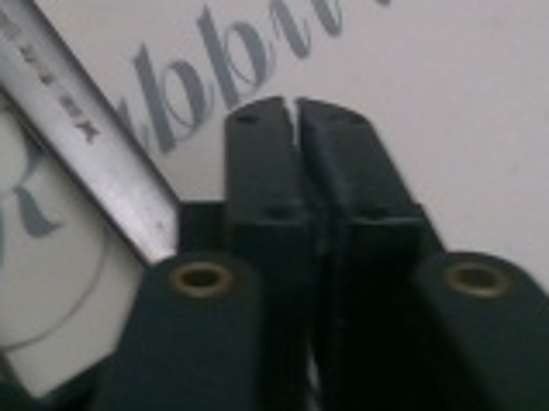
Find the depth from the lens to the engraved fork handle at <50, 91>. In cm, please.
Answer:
11.2 centimetres
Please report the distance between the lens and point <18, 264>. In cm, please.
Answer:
10.4 centimetres
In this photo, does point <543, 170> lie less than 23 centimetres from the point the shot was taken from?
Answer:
yes
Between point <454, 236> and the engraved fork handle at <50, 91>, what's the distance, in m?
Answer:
0.068 metres
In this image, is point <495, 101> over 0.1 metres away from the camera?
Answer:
yes
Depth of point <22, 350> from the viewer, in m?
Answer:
0.100 metres
